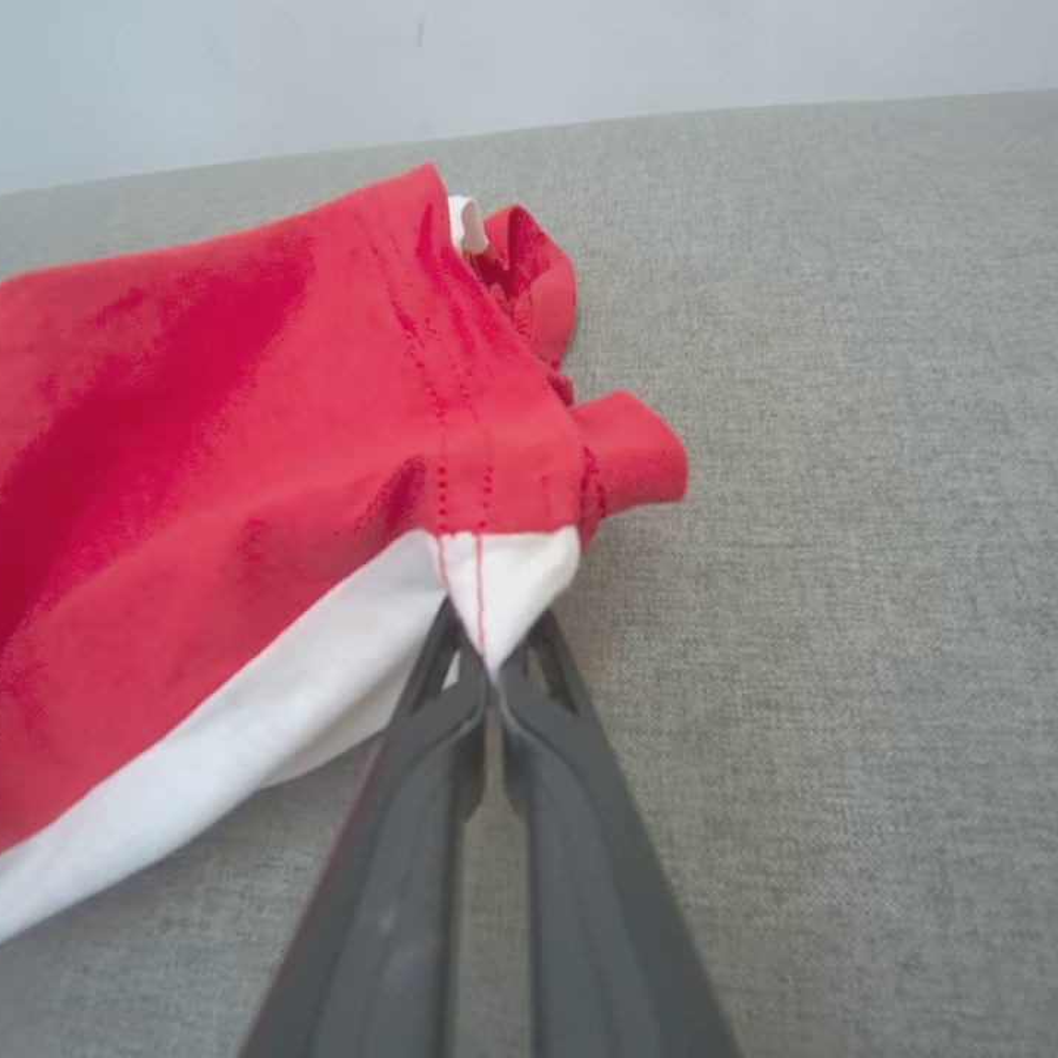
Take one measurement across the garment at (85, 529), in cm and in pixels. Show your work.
Physical size ≈ 9.4 cm
Opposite edges: (26, 275), (162, 855)
Size in the image = √((162 − 26)² + (855 − 275)²) = 596 px
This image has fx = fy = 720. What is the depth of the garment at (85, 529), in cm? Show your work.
Distance = focal length × physical size ÷ size in the image = 720 × 9.4 ÷ 596 = 11.4 cm
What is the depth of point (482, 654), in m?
0.087
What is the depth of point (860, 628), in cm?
13.4
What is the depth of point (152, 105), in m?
0.486
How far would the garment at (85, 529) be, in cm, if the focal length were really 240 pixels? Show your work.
Distance = focal length × physical size ÷ size in the image = 240 × 9.4 ÷ 596 = 3.8 cm
